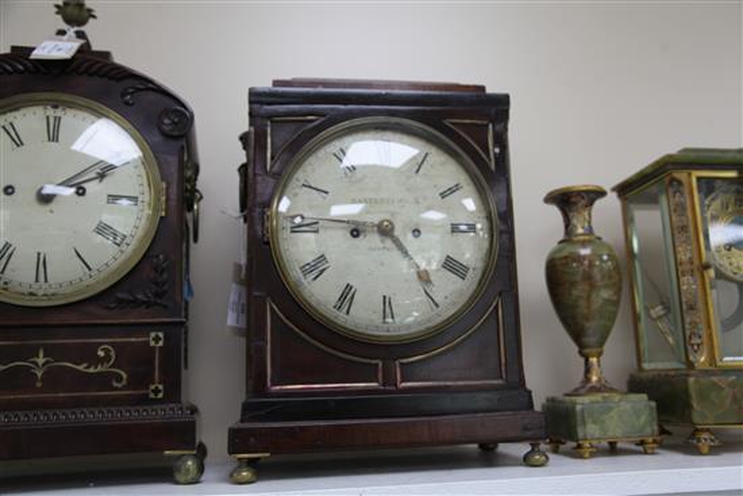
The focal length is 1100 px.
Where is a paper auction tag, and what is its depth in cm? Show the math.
Position in the image: (238, 302)
Edges: (237, 331), (238, 264)
Apparent span = √((238 − 237)² + (331 − 264)²) = 67 px
Physical span ≈ 6.9 cm
Depth = focal length × physical span ÷ apparent span = 1100 × 6.9 ÷ 67 = 113.3 cm
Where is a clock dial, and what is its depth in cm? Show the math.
Position in the image: (382, 230)
Edges: (299, 157), (469, 303)
Apparent span = √((469 − 299)² + (303 − 157)²) = 224 px
Physical span ≈ 21.6 cm
Depth = focal length × physical span ÷ apparent span = 1100 × 21.6 ÷ 224 = 106.1 cm
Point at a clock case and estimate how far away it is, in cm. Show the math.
Position in the image: (350, 369)
Edges: (361, 83), (385, 445)
Apparent span = √((385 − 361)² + (445 − 83)²) = 363 px
Physical span ≈ 34.3 cm
Depth = focal length × physical span ÷ apparent span = 1100 × 34.3 ÷ 363 = 103.9 cm
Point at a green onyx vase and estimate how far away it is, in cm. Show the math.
Position in the image: (582, 283)
Edges: (574, 188), (599, 393)
Apparent span = √((599 − 574)² + (393 − 188)²) = 207 px
Physical span ≈ 21.1 cm
Depth = focal length × physical span ÷ apparent span = 1100 × 21.1 ÷ 207 = 112.1 cm
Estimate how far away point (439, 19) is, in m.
1.346
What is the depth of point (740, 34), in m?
1.409
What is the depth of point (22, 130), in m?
1.035
